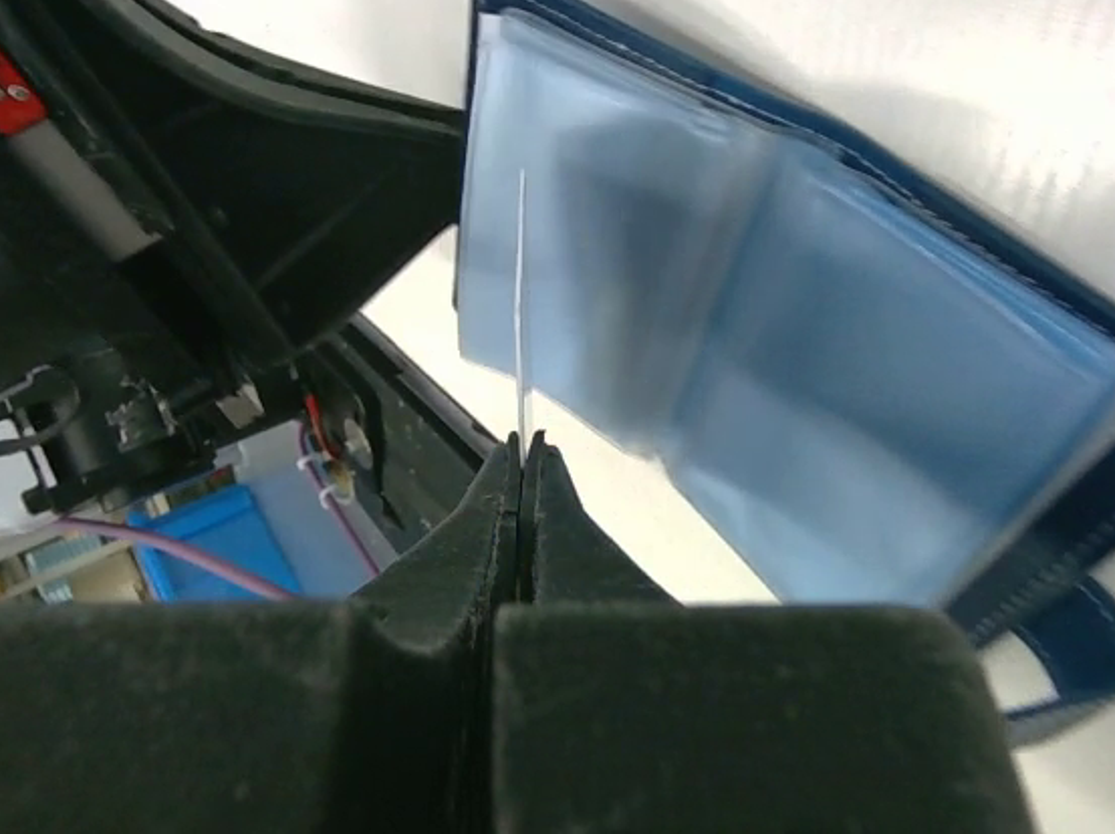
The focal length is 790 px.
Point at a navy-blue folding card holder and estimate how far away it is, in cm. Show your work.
Location: (769, 309)
Opposite edges: (468, 131), (1107, 553)
Size in the image = √((1107 - 468)² + (553 - 131)²) = 766 px
Actual size ≈ 14.0 cm
Depth = focal length × actual size / size in the image = 790 × 14.0 / 766 = 14.4 cm
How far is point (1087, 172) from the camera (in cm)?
11.1
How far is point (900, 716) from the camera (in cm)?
3.1
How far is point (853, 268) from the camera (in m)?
0.130
